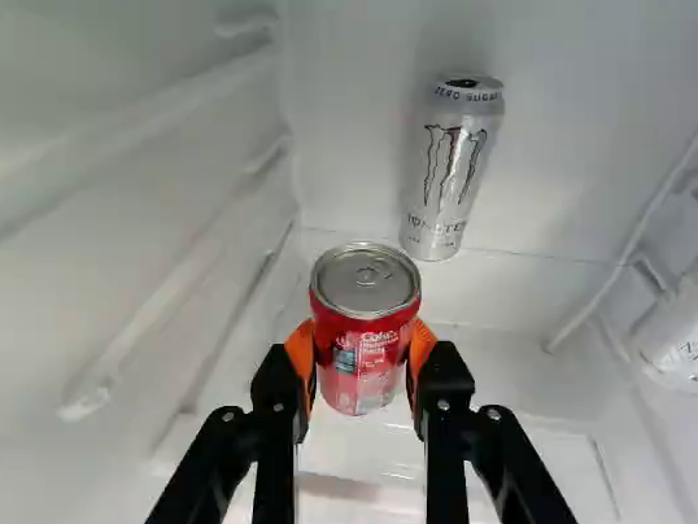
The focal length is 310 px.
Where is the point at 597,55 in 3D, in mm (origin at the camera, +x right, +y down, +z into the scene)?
(201, -168, 251)

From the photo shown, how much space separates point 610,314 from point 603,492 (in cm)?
18.4

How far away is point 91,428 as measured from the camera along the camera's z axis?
0.446 feet

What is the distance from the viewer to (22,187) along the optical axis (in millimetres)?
103

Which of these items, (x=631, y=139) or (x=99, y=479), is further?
(x=631, y=139)

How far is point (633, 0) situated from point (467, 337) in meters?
0.358

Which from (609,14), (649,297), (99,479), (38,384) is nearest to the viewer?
(38,384)

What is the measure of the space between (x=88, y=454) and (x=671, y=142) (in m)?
0.472

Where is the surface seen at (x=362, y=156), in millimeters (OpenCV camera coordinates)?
(14, -108, 328)

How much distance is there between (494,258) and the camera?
358mm

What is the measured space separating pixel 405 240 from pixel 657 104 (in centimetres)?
24.3

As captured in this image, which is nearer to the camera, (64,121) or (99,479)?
(64,121)

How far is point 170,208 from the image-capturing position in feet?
0.573

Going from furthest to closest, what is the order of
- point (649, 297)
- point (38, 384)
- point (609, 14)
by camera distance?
point (649, 297) → point (609, 14) → point (38, 384)

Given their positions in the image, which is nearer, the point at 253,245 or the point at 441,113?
the point at 441,113

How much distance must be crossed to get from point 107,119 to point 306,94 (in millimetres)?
211

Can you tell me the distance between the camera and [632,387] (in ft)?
0.927

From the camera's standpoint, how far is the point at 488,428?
0.369ft

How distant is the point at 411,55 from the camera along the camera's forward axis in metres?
0.276

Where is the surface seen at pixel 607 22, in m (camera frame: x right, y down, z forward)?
(0.201, -0.186, 0.239)

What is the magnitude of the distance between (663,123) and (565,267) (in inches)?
6.14

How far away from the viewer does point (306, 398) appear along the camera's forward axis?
0.458ft

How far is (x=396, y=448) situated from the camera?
31.3cm
